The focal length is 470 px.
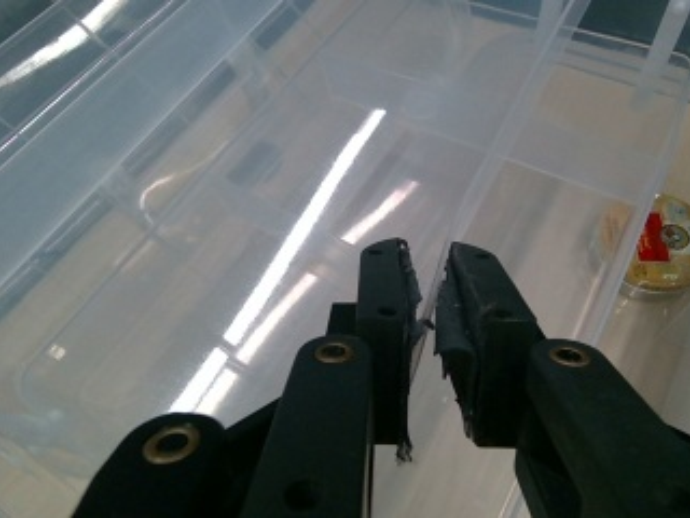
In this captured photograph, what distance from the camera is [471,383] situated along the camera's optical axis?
0.270 feet

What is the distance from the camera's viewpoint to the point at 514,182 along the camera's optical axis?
0.353 m

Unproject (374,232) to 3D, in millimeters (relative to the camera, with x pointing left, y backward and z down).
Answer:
(-22, -335, -19)

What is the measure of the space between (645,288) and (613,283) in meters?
0.023

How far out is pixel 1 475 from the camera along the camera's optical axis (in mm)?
308

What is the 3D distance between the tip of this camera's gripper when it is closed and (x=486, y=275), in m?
0.022

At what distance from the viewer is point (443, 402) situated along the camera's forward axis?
11.08 inches

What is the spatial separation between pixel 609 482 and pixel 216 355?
28.7 cm

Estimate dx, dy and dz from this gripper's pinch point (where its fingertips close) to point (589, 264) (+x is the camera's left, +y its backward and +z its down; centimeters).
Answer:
(-14.9, -19.6, -0.4)

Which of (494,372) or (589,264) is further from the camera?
(589,264)

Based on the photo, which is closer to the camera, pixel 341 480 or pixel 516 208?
pixel 341 480

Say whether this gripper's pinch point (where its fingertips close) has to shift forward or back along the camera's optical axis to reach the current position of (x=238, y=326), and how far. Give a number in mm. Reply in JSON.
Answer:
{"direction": "forward", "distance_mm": 206}

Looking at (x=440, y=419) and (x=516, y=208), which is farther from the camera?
(x=516, y=208)

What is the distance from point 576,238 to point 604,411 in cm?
29.5

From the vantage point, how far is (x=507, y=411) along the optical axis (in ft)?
0.260

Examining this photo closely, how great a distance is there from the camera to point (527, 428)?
0.248 feet

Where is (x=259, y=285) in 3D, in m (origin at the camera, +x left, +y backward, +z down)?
(0.058, -0.330, 0.019)

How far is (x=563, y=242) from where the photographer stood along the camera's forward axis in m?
0.321

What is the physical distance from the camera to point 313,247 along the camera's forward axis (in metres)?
0.337

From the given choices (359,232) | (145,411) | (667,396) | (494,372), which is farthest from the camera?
(359,232)

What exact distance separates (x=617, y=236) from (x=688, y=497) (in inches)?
12.40

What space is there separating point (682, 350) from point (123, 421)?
34.6 cm

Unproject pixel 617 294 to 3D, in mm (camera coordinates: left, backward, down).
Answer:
(-181, -294, 24)

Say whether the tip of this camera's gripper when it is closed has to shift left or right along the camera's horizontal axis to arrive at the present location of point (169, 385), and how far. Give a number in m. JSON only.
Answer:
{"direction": "left", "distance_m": 0.129}

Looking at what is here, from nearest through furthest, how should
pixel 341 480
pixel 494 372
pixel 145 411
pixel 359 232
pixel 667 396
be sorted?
pixel 341 480
pixel 494 372
pixel 667 396
pixel 145 411
pixel 359 232

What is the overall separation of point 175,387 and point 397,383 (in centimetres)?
25.8

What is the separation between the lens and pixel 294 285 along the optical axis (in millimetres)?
327
